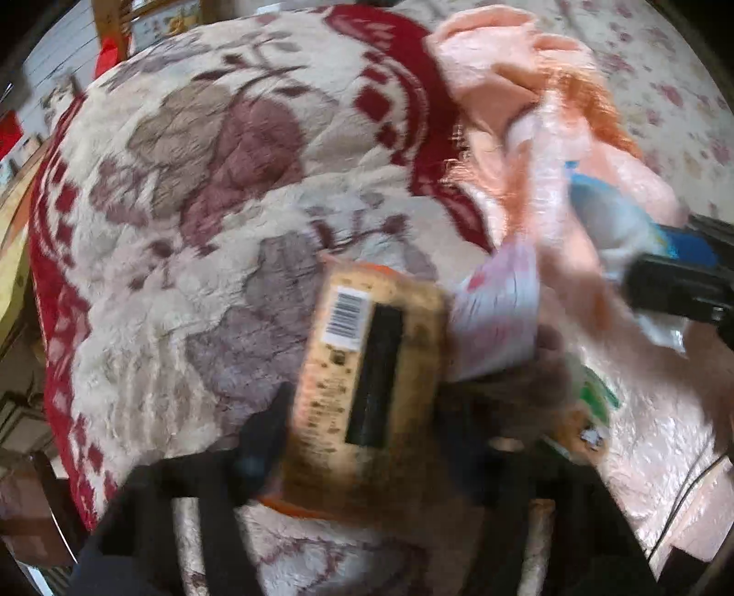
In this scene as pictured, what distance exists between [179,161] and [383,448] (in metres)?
0.22

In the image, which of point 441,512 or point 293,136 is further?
point 293,136

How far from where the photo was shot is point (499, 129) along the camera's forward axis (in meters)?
0.19

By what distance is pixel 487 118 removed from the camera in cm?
18.6

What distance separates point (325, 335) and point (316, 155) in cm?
15.9

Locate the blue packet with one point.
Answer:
[615, 215]

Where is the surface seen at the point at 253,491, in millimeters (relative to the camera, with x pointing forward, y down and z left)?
(62, 48, 30)

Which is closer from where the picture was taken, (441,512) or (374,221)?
(441,512)

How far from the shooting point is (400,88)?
184 mm

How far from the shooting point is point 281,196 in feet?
0.63

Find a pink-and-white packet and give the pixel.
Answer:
(499,312)

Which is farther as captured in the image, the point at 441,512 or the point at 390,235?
the point at 390,235

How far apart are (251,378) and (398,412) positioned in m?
0.07

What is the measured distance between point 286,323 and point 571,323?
0.556 ft

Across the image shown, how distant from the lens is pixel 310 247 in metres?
0.16

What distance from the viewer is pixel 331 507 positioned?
8.4cm

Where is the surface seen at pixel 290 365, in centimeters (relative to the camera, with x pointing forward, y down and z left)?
(13.1, 2.4, 3.5)

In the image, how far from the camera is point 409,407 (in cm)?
10.4

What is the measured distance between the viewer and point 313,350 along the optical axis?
4.27 inches

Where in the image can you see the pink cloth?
(642, 435)
